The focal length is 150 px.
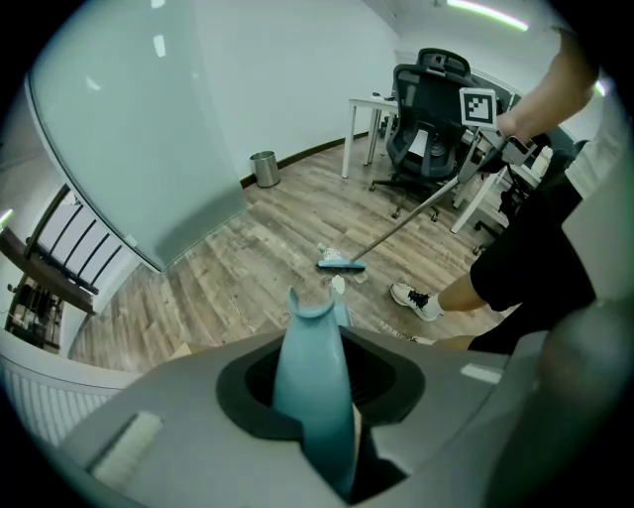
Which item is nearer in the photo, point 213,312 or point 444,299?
point 444,299

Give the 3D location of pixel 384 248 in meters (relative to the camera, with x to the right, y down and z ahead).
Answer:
(0.442, -0.037, 0.926)

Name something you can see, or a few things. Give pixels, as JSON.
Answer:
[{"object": "dustpan handle", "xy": [309, 362]}]

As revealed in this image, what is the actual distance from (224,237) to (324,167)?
132.2 centimetres

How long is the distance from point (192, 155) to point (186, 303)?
35.62 inches

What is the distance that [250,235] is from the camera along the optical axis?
1005mm

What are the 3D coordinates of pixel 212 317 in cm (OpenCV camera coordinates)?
(-57.2, 34.4, 68.3)

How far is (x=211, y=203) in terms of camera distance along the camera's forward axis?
92.3 centimetres

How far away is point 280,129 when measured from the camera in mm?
1262

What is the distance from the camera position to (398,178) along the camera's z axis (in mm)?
1342

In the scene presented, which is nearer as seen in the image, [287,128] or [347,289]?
[347,289]

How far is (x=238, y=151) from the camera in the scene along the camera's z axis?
1.11 m

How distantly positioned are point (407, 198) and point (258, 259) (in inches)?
55.30

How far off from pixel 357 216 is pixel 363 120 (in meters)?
2.41

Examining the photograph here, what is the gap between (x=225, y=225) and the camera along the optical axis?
107.6cm

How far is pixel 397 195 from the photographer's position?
127.3cm

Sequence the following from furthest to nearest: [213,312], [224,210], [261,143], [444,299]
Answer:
1. [261,143]
2. [224,210]
3. [213,312]
4. [444,299]

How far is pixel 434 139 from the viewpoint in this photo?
632mm
